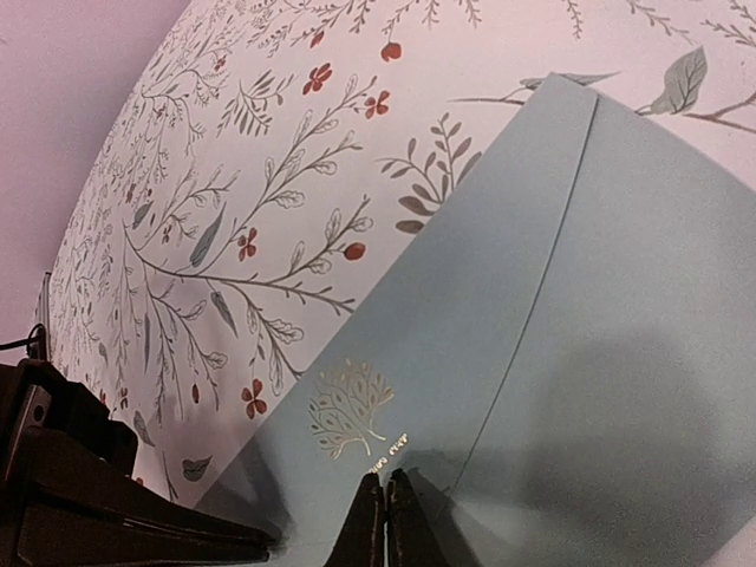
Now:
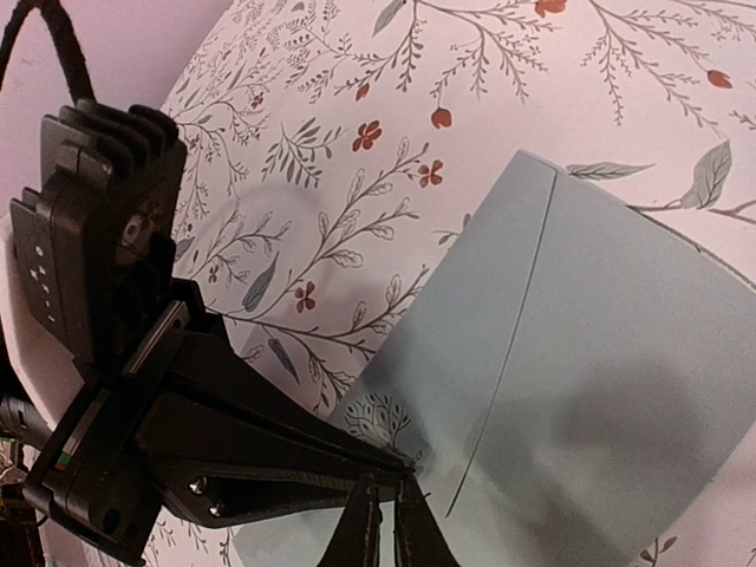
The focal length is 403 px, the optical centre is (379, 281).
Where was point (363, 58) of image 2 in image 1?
[320, 9]
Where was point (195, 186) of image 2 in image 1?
[158, 152]
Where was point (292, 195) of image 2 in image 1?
[243, 145]
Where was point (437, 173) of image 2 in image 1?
[384, 102]
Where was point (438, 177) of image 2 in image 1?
[384, 107]
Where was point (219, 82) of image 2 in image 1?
[188, 52]
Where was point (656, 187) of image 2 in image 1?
[621, 94]
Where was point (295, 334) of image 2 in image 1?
[236, 284]
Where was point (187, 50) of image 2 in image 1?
[163, 28]
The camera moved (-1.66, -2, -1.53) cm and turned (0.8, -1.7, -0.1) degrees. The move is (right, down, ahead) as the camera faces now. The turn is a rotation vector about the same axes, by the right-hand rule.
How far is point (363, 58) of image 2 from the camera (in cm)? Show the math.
Same point in image 1: (320, 9)
Lens distortion: too large to triangulate
Depth by eye ~ 19.9 cm
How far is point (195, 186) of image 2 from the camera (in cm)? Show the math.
Same point in image 1: (158, 152)
Lens distortion: too large to triangulate
Depth by eye ~ 28.1 cm
